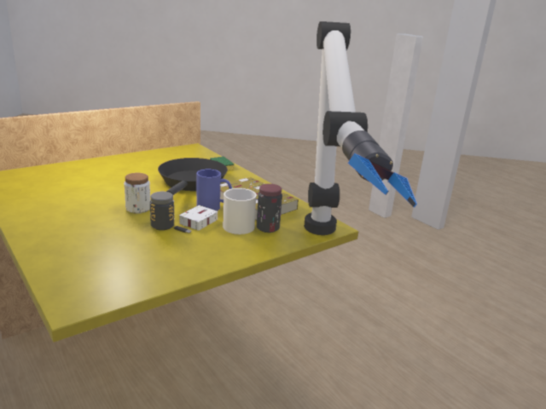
Query: Would the mug at pixel (x=210, y=188) be farther from the viewpoint than the pan at pixel (x=187, y=172)? Yes or no?
Result: no
Query: What's the camera's distance to the jar at pixel (x=162, y=210)? A rough figure will do.
Result: 1.3 m
Query: i need the depth for the point at (x=345, y=287)
A rough figure will do.
Result: 2.4 m
